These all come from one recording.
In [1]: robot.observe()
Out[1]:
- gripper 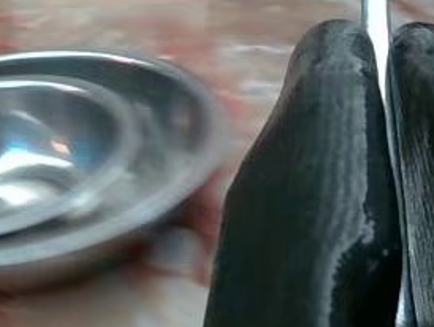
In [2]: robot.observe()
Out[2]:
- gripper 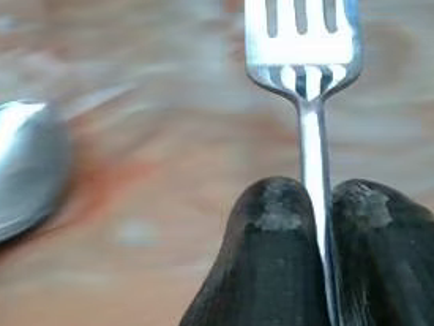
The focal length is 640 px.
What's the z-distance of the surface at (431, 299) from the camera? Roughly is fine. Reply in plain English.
Roughly 6 centimeters.
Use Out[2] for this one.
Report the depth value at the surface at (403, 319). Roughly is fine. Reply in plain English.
Estimated at 6 centimeters.
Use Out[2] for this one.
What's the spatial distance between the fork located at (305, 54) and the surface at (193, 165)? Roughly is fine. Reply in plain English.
Approximately 9 centimeters.
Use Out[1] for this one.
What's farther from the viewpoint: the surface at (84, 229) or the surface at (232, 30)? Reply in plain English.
That would be the surface at (232, 30).
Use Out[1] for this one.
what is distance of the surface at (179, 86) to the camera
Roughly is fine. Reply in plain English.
Depth: 31 centimeters.
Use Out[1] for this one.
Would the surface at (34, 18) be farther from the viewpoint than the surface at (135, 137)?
Yes
